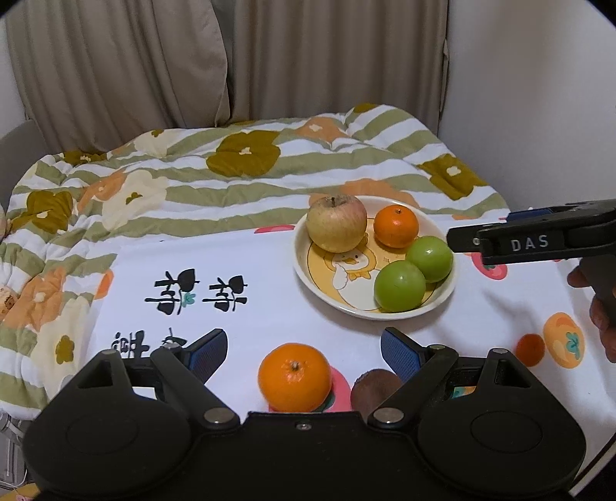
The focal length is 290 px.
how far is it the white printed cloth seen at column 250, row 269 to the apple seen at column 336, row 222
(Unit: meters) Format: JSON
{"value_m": 0.119}

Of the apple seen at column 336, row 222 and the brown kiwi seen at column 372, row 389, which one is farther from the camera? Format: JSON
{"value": "apple"}

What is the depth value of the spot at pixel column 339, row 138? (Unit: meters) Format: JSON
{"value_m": 1.009}

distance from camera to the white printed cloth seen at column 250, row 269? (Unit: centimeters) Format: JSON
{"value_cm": 34.8}

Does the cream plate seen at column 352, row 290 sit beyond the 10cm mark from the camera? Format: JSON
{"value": true}

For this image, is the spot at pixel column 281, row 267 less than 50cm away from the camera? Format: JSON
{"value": true}

